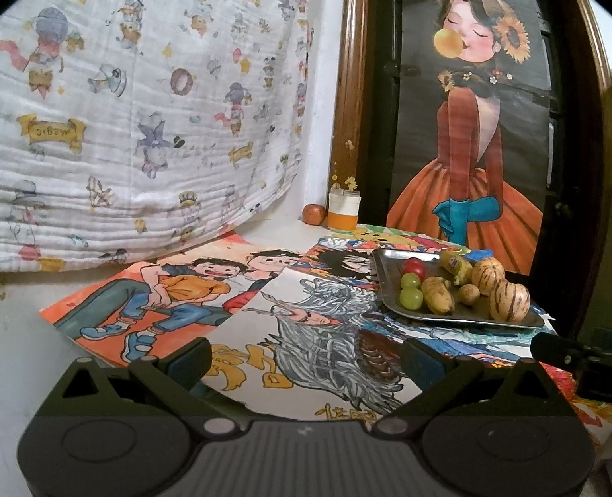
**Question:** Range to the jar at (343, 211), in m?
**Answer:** Approximately 0.747 m.

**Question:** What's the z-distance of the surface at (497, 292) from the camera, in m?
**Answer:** Approximately 0.276 m.

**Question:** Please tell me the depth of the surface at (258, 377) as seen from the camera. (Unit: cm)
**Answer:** Approximately 15.4 cm.

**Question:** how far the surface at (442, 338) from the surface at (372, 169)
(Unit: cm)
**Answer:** Approximately 85.8 cm.

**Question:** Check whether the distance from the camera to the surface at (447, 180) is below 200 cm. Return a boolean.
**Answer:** True

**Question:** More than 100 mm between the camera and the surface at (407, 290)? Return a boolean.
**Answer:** True

